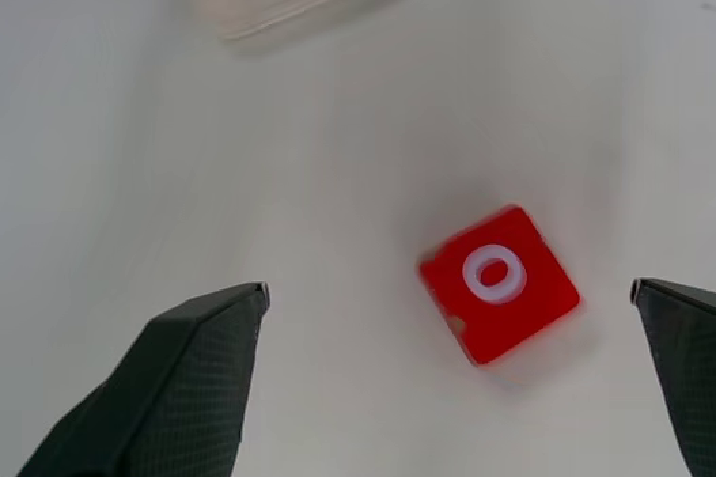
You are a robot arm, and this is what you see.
Query: Can I get the width of the block? Use m. Round it.
Result: 0.03 m
Query: Depth of the block from the viewer? Use m. Round it.
Result: 0.14 m
